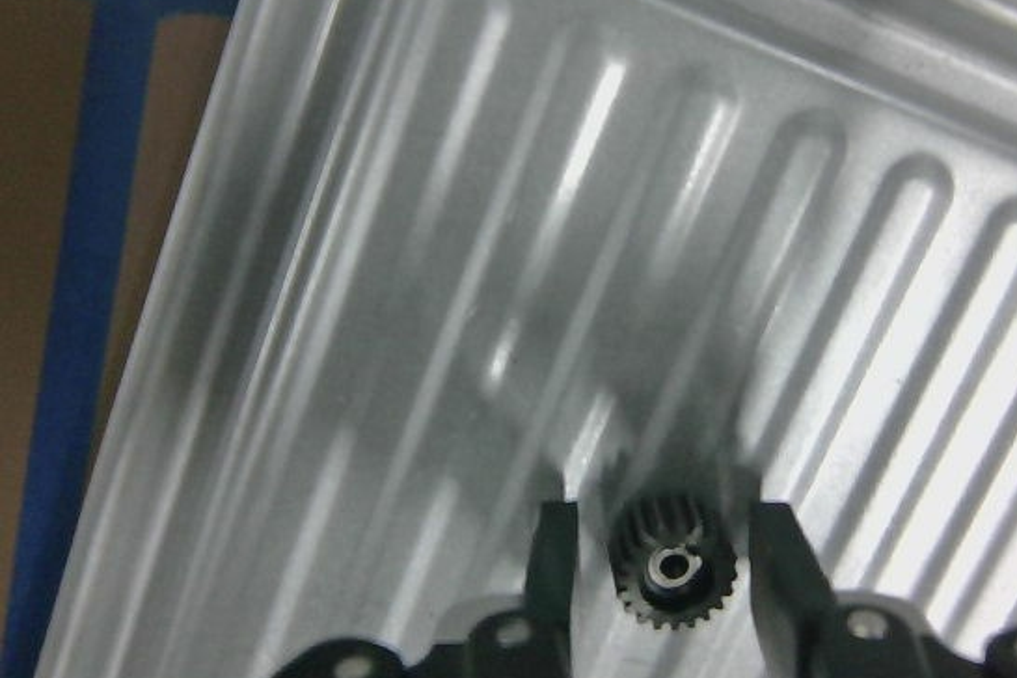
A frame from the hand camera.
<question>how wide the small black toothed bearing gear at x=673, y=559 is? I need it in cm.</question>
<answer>The width of the small black toothed bearing gear at x=673, y=559 is 2.1 cm.</answer>
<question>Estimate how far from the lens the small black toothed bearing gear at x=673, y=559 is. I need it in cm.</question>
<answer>Measured from the camera, the small black toothed bearing gear at x=673, y=559 is 15.4 cm away.</answer>
